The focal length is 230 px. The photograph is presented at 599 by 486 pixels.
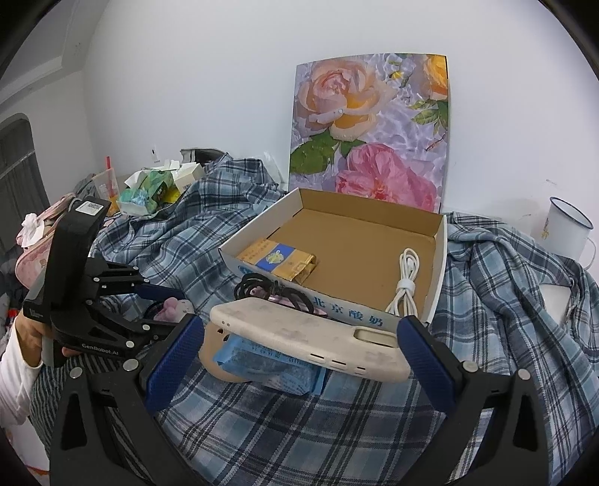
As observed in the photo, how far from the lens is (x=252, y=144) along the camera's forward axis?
1.917ft

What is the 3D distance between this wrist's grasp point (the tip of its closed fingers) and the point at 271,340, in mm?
29

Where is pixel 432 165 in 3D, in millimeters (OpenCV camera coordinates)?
(205, -129, 293)

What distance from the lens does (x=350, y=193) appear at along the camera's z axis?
0.391m

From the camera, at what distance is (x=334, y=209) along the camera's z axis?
1.195 ft

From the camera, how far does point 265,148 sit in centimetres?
57.1

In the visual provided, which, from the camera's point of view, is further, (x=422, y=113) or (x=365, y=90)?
(x=365, y=90)

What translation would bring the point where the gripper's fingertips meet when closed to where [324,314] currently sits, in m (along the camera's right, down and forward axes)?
(0.024, 0.026, 0.085)

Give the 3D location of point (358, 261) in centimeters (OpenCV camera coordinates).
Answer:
(7.3, 1.5, 27.6)

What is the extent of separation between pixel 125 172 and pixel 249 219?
4.815ft

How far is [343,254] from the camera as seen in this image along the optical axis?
29.2 centimetres

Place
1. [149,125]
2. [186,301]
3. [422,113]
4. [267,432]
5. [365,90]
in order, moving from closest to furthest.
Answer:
[267,432]
[186,301]
[422,113]
[365,90]
[149,125]

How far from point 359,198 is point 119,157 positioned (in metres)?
1.709

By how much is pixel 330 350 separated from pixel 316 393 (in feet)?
0.172

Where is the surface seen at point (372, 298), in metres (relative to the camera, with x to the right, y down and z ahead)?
(0.077, 0.050, 0.229)

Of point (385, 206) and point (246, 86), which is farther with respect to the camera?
point (246, 86)

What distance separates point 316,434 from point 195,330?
118 millimetres

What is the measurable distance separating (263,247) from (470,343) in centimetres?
26.4

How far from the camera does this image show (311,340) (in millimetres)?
141

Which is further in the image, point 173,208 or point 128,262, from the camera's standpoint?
point 173,208

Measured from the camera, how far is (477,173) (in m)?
0.326

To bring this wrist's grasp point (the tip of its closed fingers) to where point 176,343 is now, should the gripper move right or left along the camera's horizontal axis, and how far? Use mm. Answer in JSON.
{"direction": "left", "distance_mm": 51}

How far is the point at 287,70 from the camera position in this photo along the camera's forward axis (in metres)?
0.413

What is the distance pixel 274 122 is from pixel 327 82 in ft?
0.653

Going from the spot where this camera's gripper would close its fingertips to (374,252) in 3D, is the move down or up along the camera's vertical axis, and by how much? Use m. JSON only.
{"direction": "up", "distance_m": 0.033}

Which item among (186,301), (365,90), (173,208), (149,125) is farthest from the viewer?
(149,125)

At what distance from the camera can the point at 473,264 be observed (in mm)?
218
